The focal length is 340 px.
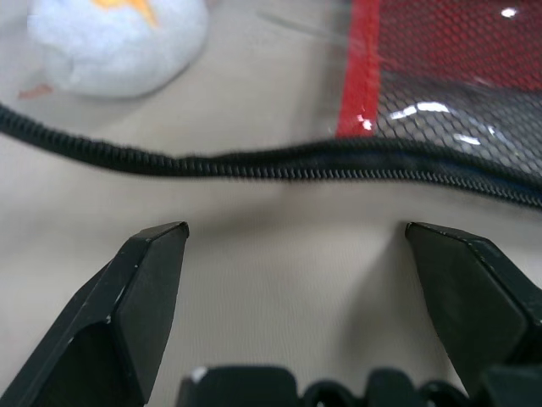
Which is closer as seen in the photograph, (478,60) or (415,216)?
(415,216)

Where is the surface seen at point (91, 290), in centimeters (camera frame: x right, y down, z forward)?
(-3.4, 1.6, 6.3)

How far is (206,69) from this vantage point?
0.508 ft

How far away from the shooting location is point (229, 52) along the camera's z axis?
0.532 ft

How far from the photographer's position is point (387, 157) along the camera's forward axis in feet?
0.33

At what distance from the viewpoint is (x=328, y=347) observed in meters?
0.09

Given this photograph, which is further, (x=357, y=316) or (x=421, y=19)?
(x=421, y=19)

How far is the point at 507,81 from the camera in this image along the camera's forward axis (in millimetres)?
124

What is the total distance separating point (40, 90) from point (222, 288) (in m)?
0.13

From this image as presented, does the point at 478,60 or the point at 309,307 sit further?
the point at 478,60

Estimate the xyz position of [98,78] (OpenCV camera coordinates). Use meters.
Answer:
(-0.067, -0.049, 0.130)

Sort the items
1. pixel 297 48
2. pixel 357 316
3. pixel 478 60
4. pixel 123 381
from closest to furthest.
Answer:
pixel 123 381 < pixel 357 316 < pixel 478 60 < pixel 297 48

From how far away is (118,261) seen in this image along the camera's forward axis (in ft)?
0.23

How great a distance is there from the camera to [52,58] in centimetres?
12.6

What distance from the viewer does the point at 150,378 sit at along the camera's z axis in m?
0.07

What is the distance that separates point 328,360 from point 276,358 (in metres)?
0.01

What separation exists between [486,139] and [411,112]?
0.03 m

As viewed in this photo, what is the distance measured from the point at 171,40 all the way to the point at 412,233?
0.400 feet

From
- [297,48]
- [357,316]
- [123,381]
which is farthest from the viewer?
[297,48]

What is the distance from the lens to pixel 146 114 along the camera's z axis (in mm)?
138

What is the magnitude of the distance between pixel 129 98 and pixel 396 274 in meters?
0.13

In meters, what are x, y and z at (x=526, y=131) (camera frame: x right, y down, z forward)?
(0.084, -0.024, 0.109)
